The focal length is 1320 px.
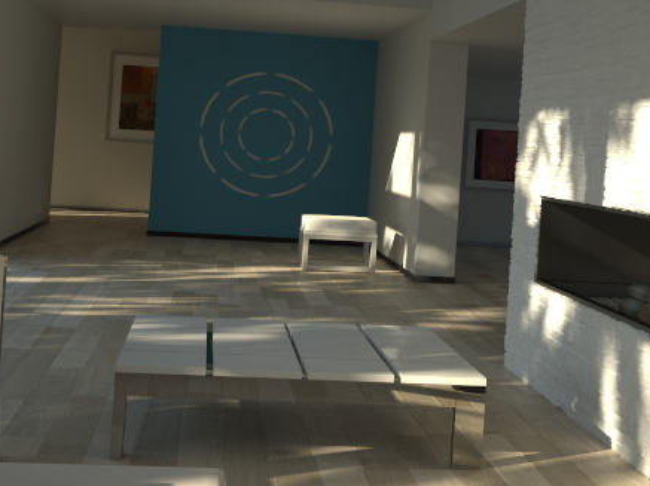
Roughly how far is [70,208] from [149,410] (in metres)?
12.8

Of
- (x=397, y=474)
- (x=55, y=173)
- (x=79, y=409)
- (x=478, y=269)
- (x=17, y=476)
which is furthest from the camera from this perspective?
(x=55, y=173)

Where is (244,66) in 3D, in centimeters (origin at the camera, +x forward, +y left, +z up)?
(1381, 84, 186)

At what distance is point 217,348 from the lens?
478 cm

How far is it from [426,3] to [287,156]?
12.4 feet

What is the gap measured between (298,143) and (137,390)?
9688mm

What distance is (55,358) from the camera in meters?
6.18

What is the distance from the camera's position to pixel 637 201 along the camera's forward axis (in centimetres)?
470

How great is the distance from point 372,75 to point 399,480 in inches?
393

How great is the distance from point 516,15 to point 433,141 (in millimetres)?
2468

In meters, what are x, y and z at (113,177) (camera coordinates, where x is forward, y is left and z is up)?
(17.59, 2.78, 0.87)

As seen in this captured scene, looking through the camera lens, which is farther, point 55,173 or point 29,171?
point 55,173

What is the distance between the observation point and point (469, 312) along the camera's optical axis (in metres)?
8.81

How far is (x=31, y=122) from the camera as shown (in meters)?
13.0

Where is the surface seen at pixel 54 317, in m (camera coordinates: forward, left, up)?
(7.52, 1.50, -0.41)

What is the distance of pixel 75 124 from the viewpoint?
17486 mm

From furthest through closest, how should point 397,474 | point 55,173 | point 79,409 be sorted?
point 55,173 > point 79,409 > point 397,474

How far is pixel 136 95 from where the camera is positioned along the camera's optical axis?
17528mm

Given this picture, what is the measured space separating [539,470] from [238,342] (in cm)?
120

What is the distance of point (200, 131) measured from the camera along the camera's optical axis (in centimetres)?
1383

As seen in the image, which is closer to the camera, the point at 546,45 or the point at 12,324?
the point at 546,45

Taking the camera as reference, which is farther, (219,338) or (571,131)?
(571,131)

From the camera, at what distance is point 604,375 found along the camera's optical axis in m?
5.01
